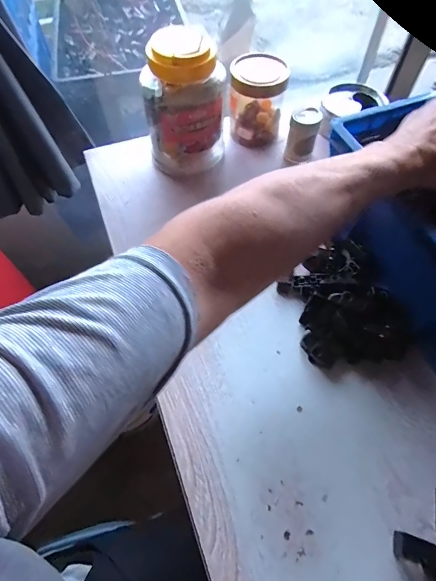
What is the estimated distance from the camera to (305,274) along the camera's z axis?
17.59 inches

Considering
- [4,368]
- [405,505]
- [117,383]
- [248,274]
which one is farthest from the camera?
[405,505]

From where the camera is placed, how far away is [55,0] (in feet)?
2.61

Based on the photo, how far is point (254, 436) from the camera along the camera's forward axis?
36.2 cm

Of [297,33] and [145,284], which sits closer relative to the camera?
[145,284]

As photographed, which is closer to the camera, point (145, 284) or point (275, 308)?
point (145, 284)

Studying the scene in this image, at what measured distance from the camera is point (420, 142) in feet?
1.05

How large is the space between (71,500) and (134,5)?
148.2 centimetres

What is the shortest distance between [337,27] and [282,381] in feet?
8.13

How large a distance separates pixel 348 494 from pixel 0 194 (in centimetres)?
66.6

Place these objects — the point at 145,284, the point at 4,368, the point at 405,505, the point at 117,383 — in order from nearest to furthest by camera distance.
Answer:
the point at 4,368 < the point at 117,383 < the point at 145,284 < the point at 405,505

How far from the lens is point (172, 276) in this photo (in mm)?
216

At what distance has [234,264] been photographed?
246 mm

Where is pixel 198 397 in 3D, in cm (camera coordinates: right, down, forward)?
(-2.1, 11.8, 38.5)

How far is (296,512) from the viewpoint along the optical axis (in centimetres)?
33.0

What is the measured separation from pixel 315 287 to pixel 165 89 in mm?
316

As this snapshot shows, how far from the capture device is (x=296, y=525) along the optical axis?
325mm

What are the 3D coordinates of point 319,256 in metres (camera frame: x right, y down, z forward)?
(0.132, -0.045, 0.462)

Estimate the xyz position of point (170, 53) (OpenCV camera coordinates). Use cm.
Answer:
(-5.7, -28.3, 41.9)

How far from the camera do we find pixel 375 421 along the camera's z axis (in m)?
0.37

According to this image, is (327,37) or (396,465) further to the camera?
(327,37)

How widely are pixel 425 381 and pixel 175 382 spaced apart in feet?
0.90

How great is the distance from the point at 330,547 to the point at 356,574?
0.03 m
